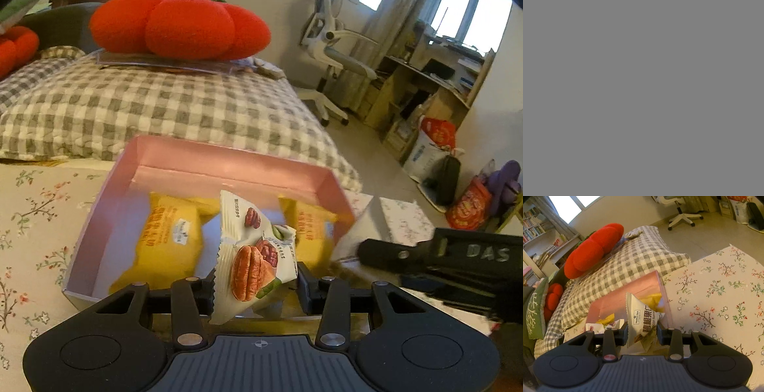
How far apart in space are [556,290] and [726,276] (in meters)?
0.854

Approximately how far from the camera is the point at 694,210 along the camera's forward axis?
1.321 metres

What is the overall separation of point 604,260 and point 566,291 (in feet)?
1.346

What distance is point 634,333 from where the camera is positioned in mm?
132

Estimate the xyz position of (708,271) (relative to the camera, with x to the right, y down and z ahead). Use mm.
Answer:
(172, -71, 248)

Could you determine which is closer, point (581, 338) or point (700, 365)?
point (700, 365)

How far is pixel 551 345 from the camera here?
33.6cm

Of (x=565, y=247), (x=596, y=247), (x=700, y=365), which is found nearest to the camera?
(x=700, y=365)

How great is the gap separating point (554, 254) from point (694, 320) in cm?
150.6

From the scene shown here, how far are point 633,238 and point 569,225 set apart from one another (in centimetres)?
194.4

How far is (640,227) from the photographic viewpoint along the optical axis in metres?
0.610

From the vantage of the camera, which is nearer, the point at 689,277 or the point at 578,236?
the point at 689,277

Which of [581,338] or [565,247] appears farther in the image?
[565,247]

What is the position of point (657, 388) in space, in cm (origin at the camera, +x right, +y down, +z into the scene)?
(0.6, 3.7, 3.5)

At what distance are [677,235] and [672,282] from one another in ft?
3.806

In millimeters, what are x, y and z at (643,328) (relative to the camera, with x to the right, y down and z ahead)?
(1, 36, 133)

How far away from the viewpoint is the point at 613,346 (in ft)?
0.223

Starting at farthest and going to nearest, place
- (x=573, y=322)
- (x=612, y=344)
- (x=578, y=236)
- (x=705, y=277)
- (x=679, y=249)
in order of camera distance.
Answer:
(x=578, y=236), (x=679, y=249), (x=573, y=322), (x=705, y=277), (x=612, y=344)

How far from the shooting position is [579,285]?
1.552 ft

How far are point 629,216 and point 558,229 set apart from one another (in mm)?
1344

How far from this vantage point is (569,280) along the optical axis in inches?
26.77

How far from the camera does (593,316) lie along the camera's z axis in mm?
347

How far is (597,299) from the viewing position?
0.352m
